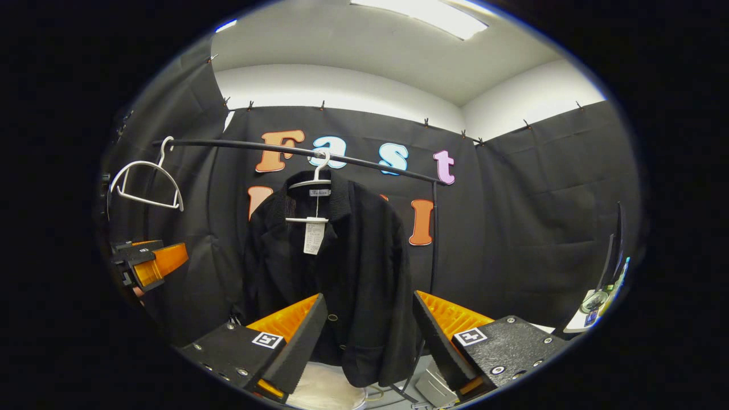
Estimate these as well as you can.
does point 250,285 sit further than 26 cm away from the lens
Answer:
Yes.
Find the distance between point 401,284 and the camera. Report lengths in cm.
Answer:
~32.1 cm.
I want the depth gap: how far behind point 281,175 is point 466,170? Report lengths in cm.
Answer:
~29.0 cm.
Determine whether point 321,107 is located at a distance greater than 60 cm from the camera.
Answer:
Yes.
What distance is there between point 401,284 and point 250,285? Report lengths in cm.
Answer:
~39.2 cm.
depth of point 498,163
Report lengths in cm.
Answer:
~115.4 cm.
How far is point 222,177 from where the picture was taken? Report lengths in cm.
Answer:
~83.0 cm.
